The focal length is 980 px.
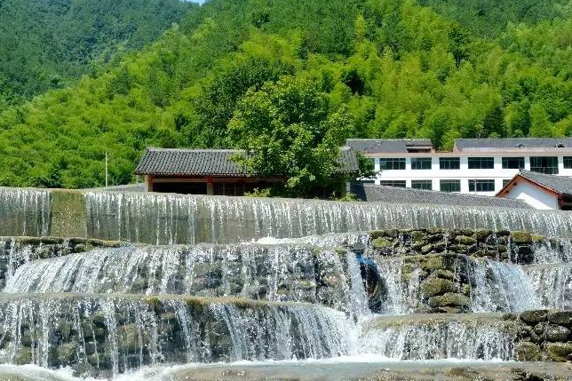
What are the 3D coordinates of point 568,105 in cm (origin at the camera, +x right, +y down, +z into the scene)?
(1966, -593, 6830)

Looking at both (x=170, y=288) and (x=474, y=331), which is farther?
(x=170, y=288)

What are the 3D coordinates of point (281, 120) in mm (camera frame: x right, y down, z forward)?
(-174, -2497, 34932)

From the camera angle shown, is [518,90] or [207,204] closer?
[207,204]

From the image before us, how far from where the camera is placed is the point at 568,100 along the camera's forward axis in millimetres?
68666

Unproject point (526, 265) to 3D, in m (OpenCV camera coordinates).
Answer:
(4.22, 1.31, 17.29)

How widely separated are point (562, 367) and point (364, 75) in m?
62.7

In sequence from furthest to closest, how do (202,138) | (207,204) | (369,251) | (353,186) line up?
1. (202,138)
2. (353,186)
3. (207,204)
4. (369,251)

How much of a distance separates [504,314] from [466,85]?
59868mm

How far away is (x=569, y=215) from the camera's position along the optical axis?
25854 millimetres

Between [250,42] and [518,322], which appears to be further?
[250,42]

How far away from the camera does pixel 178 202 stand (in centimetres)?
2376

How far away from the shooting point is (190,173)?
3623cm

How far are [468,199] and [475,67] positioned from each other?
36.7 metres

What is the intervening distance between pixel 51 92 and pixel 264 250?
60503 mm

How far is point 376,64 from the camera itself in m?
72.9

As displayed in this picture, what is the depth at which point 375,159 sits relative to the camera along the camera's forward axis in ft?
196

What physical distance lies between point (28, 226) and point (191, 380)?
13774 millimetres

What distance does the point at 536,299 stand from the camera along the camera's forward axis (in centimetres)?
1630

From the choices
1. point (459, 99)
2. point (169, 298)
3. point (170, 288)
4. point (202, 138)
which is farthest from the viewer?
point (459, 99)

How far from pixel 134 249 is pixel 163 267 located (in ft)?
3.39

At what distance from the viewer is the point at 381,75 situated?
72.5 m

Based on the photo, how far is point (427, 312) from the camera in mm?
15596
